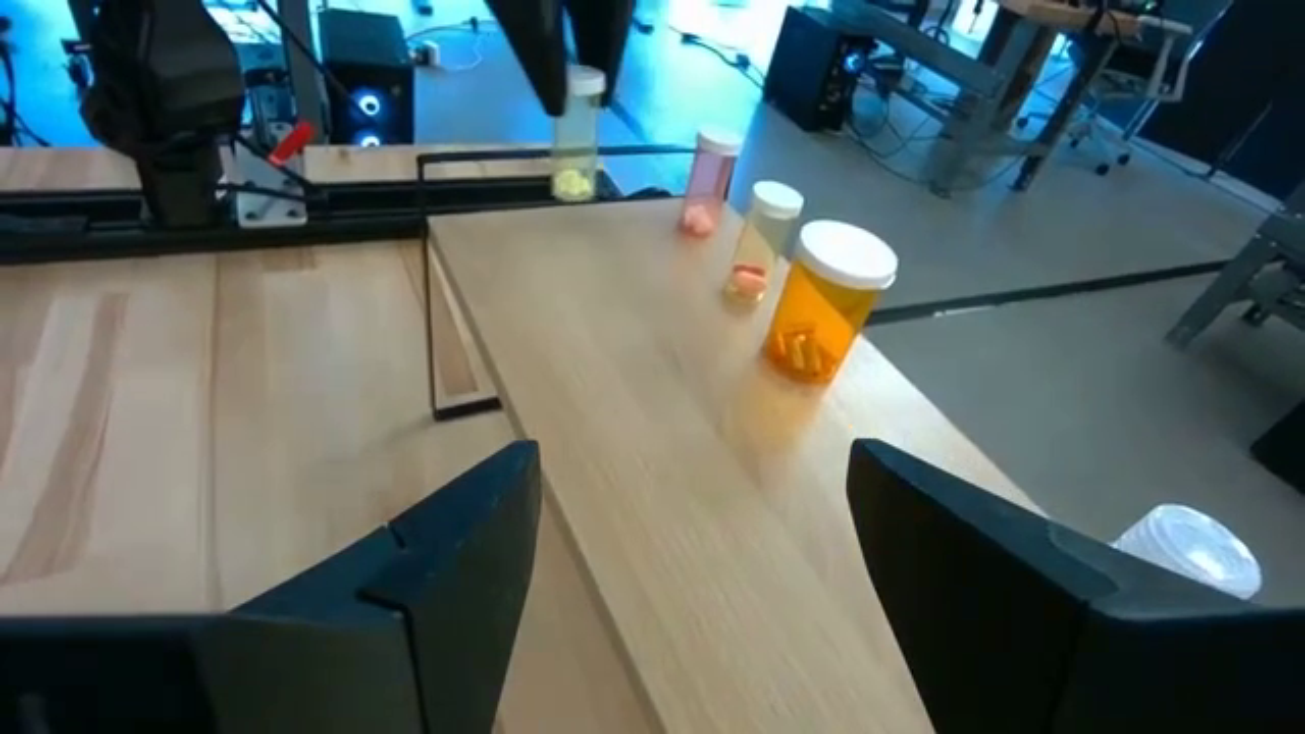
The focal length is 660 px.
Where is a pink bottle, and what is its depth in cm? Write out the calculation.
Pixel: (718, 143)
Opposite edges: (697, 237), (722, 132)
Apparent size = √((722 − 697)² + (237 − 132)²) = 108 px
Actual size ≈ 6.3 cm
Depth = focal length × actual size / apparent size = 660 × 6.3 / 108 = 38.5 cm
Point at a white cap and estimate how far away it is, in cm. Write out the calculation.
Pixel: (845, 253)
Opposite edges: (799, 240), (896, 272)
Apparent size = √((896 − 799)² + (272 − 240)²) = 102 px
Actual size ≈ 4.4 cm
Depth = focal length × actual size / apparent size = 660 × 4.4 / 102 = 28.5 cm
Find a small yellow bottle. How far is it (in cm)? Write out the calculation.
Pixel: (777, 200)
Opposite edges: (746, 302), (781, 183)
Apparent size = √((781 − 746)² + (302 − 183)²) = 124 px
Actual size ≈ 6.5 cm
Depth = focal length × actual size / apparent size = 660 × 6.5 / 124 = 34.6 cm
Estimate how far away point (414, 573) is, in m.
0.063
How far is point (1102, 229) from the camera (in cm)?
300.3
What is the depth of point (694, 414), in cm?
28.7
